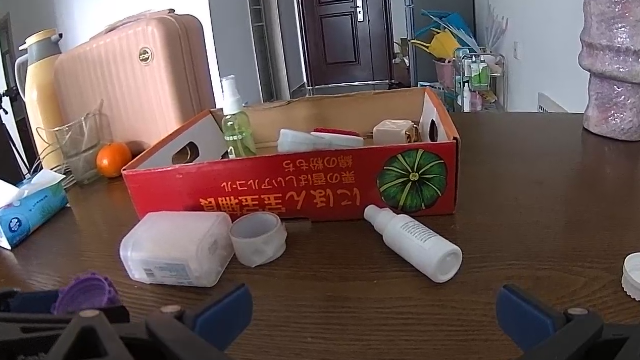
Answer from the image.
**If a torch held at the camera lights two identical objects, which ends up lit more strongly, the white bottle located at [426, 249] or the purple vase located at [620, 56]?**
the white bottle

**Would a depth camera at this viewpoint give the purple vase located at [620, 56] a greater depth reading than the white bottle located at [426, 249]?**
yes

**If you reflected this image in a mirror held along its bottom edge, would the reflection show the purple vase located at [620, 56] to the right or left of the white bottle located at [426, 249]?**
right

**Printing this photo line by line beginning at the top, would the purple vase located at [620, 56] start printing later than the white bottle located at [426, 249]?**
no

**If the photo were rotated 180 degrees, would the white bottle located at [426, 249] be to the left or right of the purple vase located at [620, 56]?**
right

**Scanning this photo from bottom to top, which do you reach first, the white bottle located at [426, 249] or the purple vase located at [620, 56]?**
the white bottle

